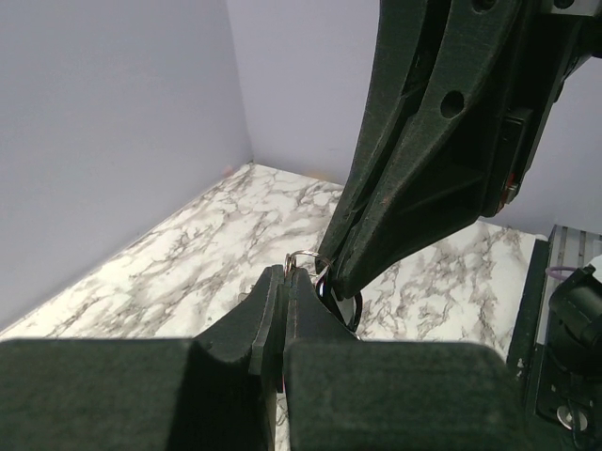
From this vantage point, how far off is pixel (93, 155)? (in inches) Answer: ~26.1 in
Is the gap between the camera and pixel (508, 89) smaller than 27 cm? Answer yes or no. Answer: yes
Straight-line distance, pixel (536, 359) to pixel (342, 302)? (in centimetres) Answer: ~47.4 cm
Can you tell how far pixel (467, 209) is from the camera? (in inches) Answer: ~6.7 in
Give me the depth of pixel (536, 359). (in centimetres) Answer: ~49.5 cm
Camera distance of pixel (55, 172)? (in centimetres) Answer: ~61.7 cm
